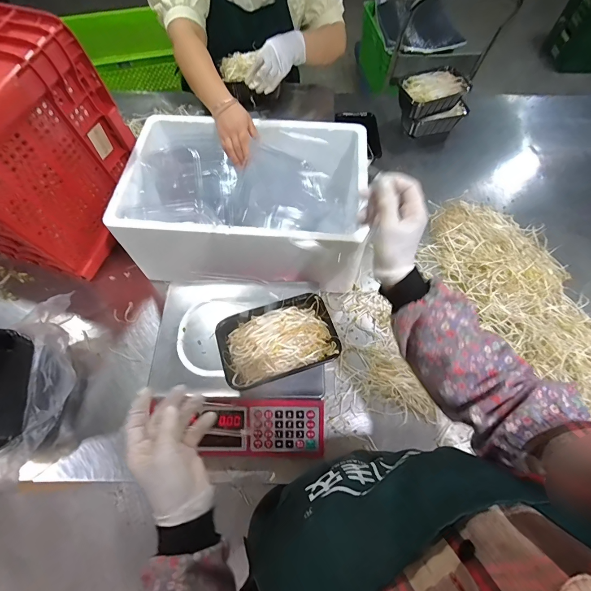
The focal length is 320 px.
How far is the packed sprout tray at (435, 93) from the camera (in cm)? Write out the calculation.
Edges: (398, 103), (468, 81)
Physical span ≈ 20.1 cm
Span in pixels = sqrt((468 - 398)^2 + (103 - 81)^2) = 73 px
Depth = focal length * physical span / span in pixels = 320 * 20.1 / 73 = 88.1 cm
